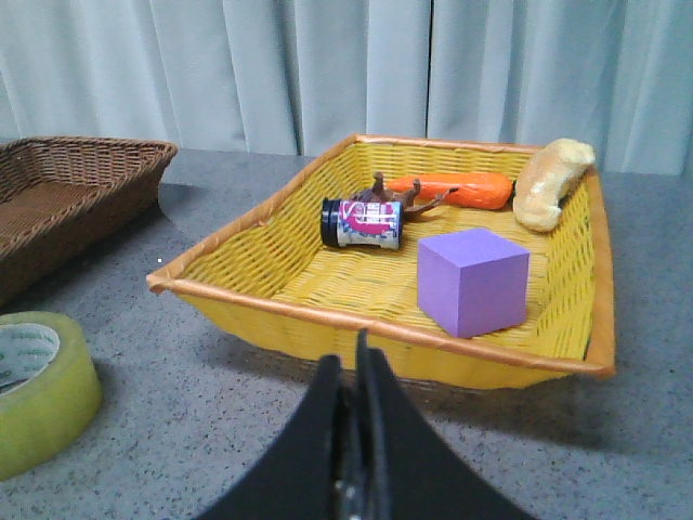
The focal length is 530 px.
[request] If this were one lens of a stereo pair, which would show the larger disparity between left and right images: the purple block seen at 472,271 or the carrot?
1. the carrot
2. the purple block
[reply] 2
[request] Applying a synthetic depth-of-field filter focused right near the lens, which would lose less detail, the tape or the carrot?
1. the tape
2. the carrot
[reply] 1
[request] If the purple block seen at 472,271 is tapped gently on its right side as the camera sees it, so it shifts a bit, are the tape and the purple block seen at 472,271 closer together or further apart afterwards?
1. closer together
2. further apart
[reply] 1
[request] Should the camera swing left or right to carry the tape away from the centre of the view?
1. right
2. left
[reply] 1
